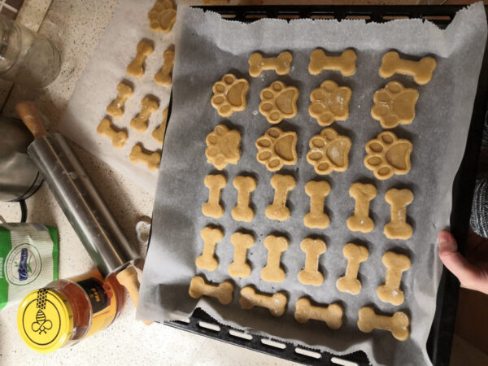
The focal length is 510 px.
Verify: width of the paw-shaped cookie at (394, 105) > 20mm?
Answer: yes
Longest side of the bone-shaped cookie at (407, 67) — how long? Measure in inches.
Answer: Approximately 2.5in.
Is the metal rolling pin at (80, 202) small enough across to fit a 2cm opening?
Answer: no
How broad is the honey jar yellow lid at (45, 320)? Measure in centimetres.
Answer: The honey jar yellow lid at (45, 320): about 8.1cm.
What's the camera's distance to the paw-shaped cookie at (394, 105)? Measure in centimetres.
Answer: Estimated at 63.3cm.
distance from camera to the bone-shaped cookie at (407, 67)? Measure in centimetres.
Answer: It's roughly 62.4cm from the lens.
